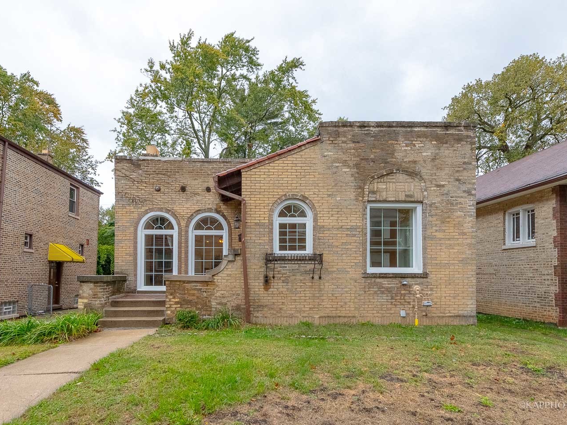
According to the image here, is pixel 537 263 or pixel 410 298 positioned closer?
pixel 410 298

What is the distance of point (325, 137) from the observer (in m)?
8.66

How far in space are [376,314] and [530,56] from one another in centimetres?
2129

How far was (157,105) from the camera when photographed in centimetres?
2464

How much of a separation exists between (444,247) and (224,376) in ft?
20.0

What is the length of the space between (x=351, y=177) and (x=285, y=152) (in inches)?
64.4

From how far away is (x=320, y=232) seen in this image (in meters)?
8.50

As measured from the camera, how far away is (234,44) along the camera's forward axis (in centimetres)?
2487

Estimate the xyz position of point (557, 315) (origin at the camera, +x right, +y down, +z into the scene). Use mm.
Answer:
(7031, 2646, 9676)

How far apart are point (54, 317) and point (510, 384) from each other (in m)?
9.10

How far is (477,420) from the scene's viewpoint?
3.53 meters

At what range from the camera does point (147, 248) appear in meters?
10.7

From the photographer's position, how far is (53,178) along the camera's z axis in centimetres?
1455

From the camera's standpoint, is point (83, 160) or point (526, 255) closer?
point (526, 255)

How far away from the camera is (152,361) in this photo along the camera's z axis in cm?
519

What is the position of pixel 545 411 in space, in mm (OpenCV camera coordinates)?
(2630, 1990, 3771)

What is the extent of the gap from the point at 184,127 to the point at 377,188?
63.5ft

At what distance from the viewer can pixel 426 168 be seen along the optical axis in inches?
341

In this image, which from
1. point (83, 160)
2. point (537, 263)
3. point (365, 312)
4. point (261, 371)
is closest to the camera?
point (261, 371)

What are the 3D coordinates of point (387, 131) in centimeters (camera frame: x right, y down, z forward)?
(241, -188, 870)

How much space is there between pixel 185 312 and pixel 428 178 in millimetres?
6239

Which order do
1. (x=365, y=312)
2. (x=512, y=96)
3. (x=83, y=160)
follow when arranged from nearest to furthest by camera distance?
1. (x=365, y=312)
2. (x=512, y=96)
3. (x=83, y=160)

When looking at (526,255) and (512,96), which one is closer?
(526,255)
